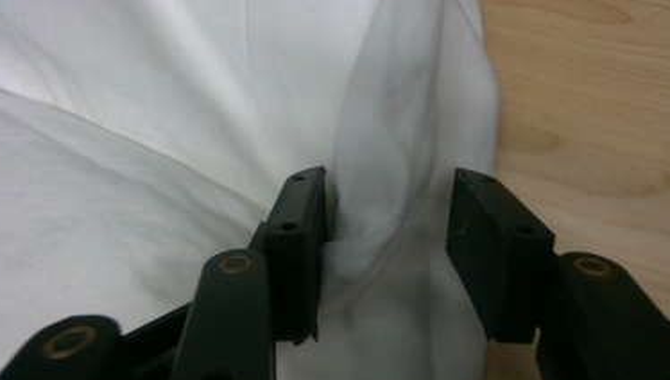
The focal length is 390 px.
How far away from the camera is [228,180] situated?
0.386 ft

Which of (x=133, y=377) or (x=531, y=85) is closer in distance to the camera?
(x=133, y=377)

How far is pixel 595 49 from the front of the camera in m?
0.131

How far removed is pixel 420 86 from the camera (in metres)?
0.115

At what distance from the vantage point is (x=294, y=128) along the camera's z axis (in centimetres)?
12.1

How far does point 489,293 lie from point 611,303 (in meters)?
0.022

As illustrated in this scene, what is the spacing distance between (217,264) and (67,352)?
2.5cm

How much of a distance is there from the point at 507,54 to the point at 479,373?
10.5 cm

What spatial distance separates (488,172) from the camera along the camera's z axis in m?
0.112

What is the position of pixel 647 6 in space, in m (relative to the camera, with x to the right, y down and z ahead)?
(0.114, -0.067, 0.135)

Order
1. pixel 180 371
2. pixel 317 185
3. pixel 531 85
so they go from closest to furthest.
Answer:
pixel 180 371
pixel 317 185
pixel 531 85

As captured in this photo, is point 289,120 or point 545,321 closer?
point 545,321

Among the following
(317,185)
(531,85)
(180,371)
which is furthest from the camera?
(531,85)

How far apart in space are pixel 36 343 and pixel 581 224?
0.127 m

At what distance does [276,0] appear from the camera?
0.141m

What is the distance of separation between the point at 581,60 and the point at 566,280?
101 mm

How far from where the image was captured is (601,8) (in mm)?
137

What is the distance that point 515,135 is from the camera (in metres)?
0.123

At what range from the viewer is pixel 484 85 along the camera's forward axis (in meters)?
0.114

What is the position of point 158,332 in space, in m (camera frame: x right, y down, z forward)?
(-0.030, 0.024, 0.067)

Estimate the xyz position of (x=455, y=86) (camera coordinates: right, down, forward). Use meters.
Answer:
(0.037, -0.031, 0.116)

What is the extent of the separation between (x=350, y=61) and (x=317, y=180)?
0.175 ft
